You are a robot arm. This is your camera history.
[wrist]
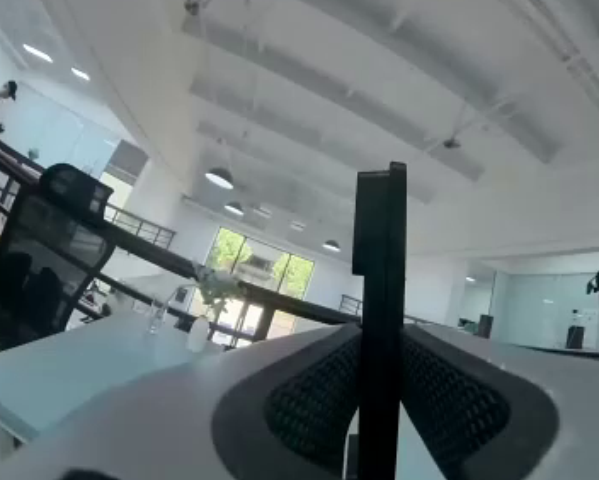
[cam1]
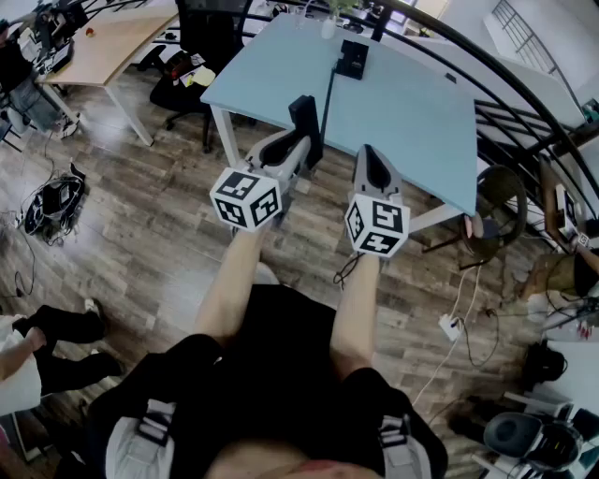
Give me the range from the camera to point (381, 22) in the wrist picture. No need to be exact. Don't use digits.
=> Two hundred four centimetres
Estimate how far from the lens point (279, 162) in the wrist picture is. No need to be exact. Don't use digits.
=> Five hundred eighty-seven centimetres
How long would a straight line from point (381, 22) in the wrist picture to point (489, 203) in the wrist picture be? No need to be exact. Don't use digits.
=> Three hundred thirty-four centimetres
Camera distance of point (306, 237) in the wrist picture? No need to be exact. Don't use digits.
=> Seven hundred ninety-two centimetres
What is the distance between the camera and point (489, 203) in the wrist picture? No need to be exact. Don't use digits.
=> Three hundred fifty centimetres
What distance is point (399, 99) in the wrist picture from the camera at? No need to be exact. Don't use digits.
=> Three hundred eight centimetres
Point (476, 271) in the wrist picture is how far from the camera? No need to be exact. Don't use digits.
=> Four hundred fifty-one centimetres
